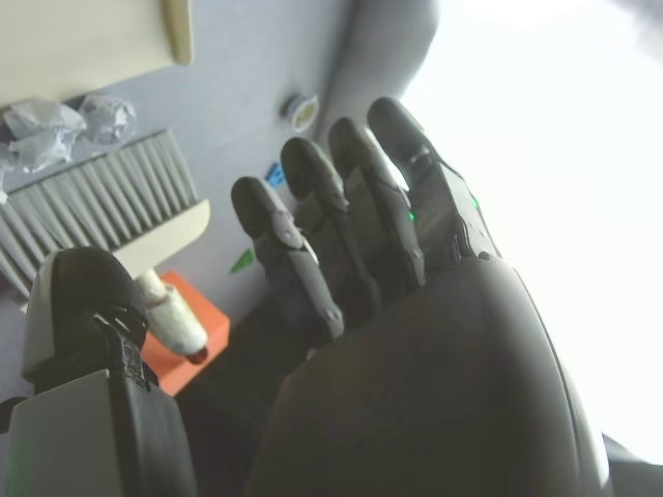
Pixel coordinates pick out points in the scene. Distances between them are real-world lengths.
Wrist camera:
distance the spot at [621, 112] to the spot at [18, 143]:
42.8 cm
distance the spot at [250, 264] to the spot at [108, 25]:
47.3 cm
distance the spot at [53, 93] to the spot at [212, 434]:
84.3 cm
